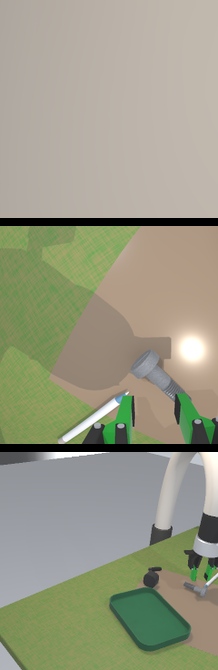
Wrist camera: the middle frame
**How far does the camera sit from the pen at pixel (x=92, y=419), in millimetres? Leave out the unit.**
197

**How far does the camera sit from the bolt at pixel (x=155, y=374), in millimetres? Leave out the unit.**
160

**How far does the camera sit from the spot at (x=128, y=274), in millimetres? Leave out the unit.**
170

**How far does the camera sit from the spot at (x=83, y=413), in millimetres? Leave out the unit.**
209

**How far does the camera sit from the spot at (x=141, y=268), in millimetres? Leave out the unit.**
167

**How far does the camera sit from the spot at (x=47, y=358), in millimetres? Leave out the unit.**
203

